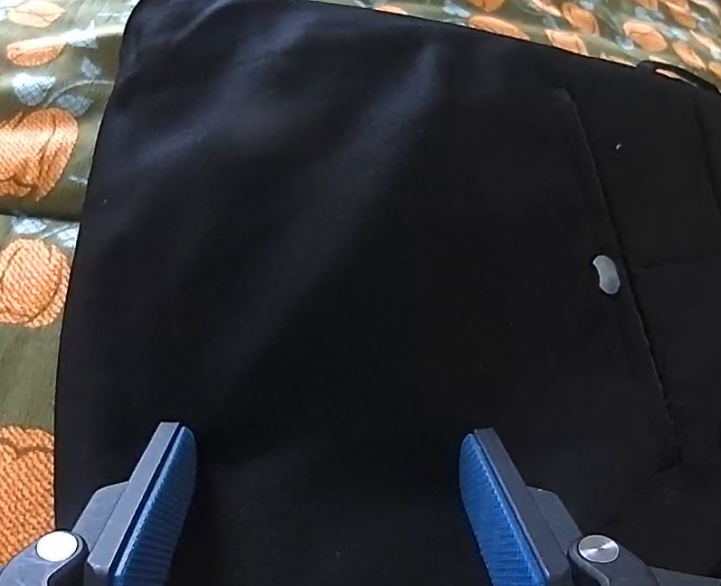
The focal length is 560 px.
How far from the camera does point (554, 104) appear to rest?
16.9 cm

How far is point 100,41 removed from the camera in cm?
22.2

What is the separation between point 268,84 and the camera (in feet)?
0.500

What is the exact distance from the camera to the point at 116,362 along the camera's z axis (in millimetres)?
125

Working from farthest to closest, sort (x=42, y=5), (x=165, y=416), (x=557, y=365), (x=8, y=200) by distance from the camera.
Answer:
(x=42, y=5) → (x=8, y=200) → (x=557, y=365) → (x=165, y=416)

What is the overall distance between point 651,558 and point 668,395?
1.90 inches

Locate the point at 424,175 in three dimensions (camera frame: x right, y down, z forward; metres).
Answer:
(0.017, -0.031, 0.146)

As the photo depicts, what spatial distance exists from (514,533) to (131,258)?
109 mm

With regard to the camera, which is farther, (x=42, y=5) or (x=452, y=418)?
(x=42, y=5)

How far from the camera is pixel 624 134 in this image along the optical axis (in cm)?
17.4

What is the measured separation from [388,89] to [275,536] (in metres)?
0.123

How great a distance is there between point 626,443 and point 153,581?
0.122 metres

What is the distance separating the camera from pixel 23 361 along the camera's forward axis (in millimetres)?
140

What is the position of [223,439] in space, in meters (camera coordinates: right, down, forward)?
(-0.030, 0.033, 0.120)

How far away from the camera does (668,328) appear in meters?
0.156

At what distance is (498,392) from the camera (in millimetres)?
134

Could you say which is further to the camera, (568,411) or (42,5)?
(42,5)

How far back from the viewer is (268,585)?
0.349 ft

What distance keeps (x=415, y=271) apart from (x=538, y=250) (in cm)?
3.9

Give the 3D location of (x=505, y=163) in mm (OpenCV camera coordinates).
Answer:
(42, -38, 156)

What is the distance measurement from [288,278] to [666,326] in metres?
0.116

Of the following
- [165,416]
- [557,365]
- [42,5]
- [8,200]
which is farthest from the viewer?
[42,5]

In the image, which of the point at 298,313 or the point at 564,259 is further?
the point at 564,259
